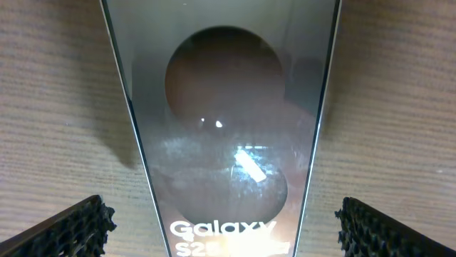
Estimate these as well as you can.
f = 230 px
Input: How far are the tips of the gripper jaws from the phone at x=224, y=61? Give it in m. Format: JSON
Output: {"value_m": 0.060}
